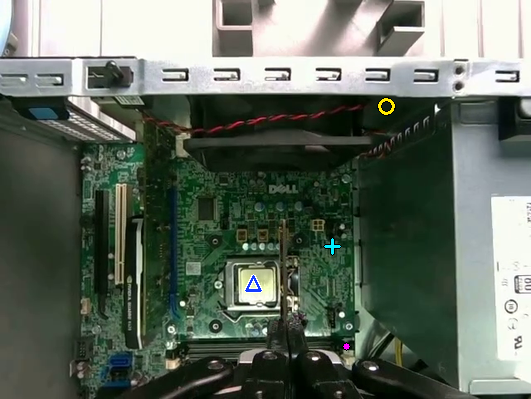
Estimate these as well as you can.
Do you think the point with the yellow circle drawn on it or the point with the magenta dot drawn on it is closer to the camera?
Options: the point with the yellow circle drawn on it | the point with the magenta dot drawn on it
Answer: the point with the yellow circle drawn on it
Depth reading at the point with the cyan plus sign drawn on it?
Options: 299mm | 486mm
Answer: 299mm
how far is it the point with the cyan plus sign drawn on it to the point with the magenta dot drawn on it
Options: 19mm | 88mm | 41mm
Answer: 88mm
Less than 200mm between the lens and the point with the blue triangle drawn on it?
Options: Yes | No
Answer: No
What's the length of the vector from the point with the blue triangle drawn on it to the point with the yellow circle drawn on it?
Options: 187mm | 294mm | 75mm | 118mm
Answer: 187mm
